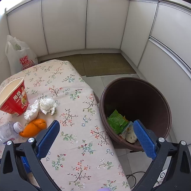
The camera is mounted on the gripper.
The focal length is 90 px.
The depth at the bin at 135,106 is 16.4 inches.
Of point 97,168 and point 94,55, the one nearer the lens is point 97,168.
Of point 44,73 and point 133,61, the one with the larger depth is point 133,61.
Of point 48,55 and point 160,78, nearest the camera position is point 160,78.
The segment joining the bin at 135,106 and point 97,168 has a length of 13.4 inches.
From the viewpoint of this photo, point 51,166 is 6.3 inches away.
The 3D distance between point 160,78 and point 48,55 comes to 42.3 inches.
As the crow flies, point 44,73 to point 51,166 is 14.6 inches.
